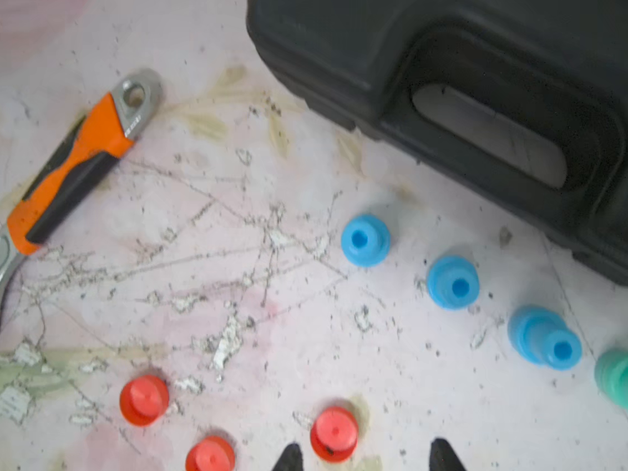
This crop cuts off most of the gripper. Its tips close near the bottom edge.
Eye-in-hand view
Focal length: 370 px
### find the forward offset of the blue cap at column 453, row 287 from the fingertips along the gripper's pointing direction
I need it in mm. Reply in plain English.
85 millimeters in the pointing direction.

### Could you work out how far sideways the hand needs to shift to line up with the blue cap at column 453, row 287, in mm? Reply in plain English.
Looks like 41 millimeters right.

